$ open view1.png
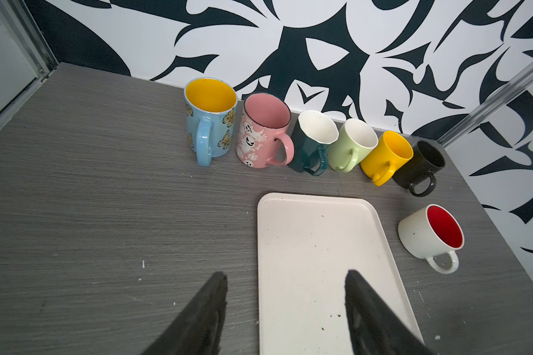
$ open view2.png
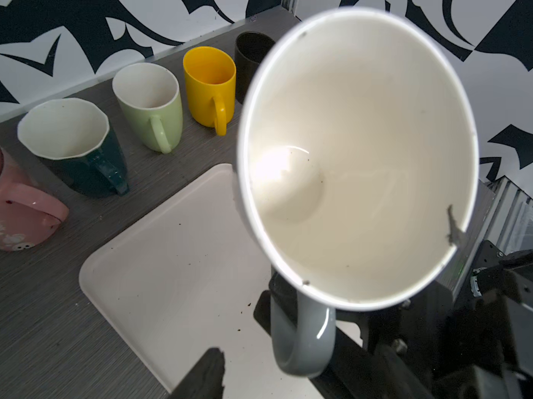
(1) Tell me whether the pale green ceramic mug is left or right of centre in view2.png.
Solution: Left
